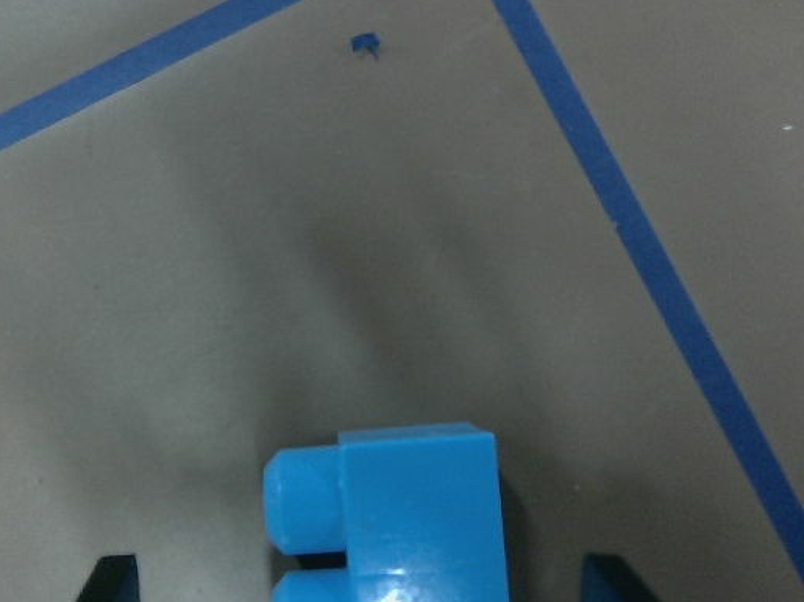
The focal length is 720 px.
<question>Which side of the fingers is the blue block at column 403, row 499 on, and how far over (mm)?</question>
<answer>right 8 mm</answer>
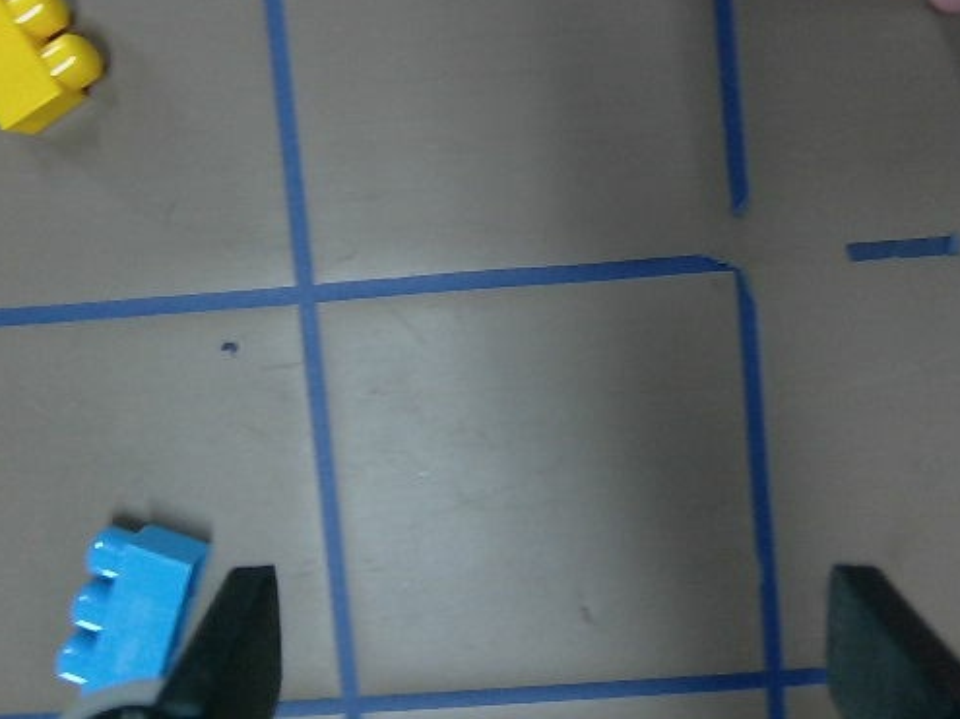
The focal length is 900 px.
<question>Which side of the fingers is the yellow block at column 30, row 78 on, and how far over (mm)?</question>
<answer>left 249 mm</answer>
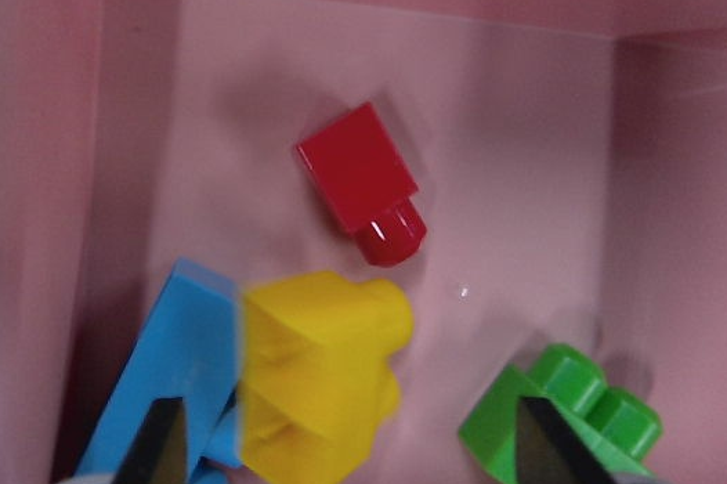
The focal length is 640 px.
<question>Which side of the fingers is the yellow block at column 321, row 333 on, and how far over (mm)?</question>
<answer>left 9 mm</answer>
